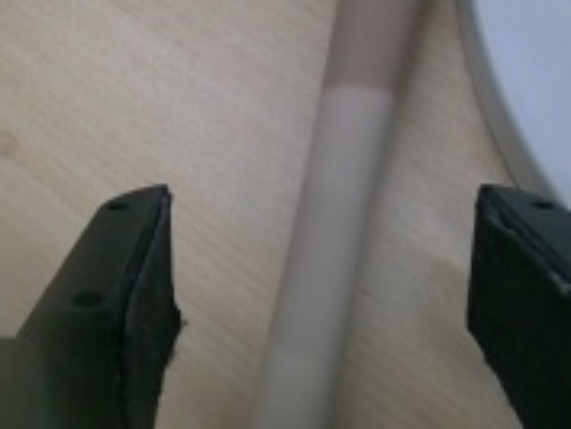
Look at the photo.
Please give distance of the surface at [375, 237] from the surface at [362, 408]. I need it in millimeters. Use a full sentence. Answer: The distance of the surface at [375, 237] from the surface at [362, 408] is about 32 mm.
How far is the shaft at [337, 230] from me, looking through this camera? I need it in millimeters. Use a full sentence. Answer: Looking through the camera, the shaft at [337, 230] is about 131 mm away.
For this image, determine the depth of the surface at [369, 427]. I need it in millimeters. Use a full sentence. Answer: The range from the camera to the surface at [369, 427] is 130 mm.
